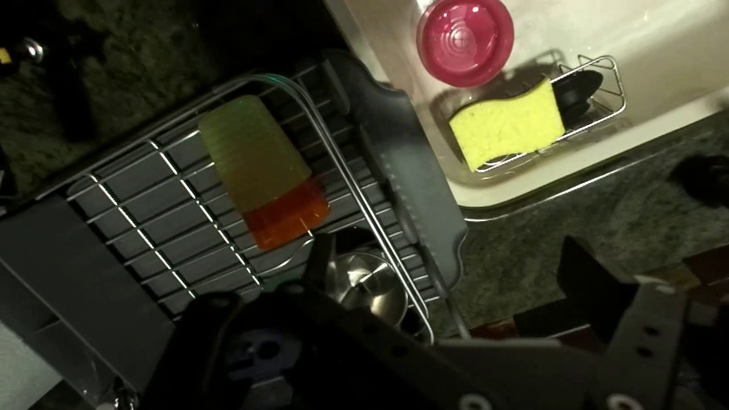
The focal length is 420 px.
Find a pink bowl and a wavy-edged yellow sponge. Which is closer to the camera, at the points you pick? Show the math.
Pink bowl: at (466, 42), depth ≈ 58.6 cm
Wavy-edged yellow sponge: at (510, 128), depth ≈ 47.5 cm
Comparison: 47.5 < 58.6
Answer: wavy-edged yellow sponge
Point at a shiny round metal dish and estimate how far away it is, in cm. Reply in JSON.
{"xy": [375, 287], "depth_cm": 43.5}
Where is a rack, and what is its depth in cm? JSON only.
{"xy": [171, 238], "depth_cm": 47.6}
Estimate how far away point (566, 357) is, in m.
0.092
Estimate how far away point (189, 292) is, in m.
0.511
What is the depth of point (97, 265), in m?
0.458
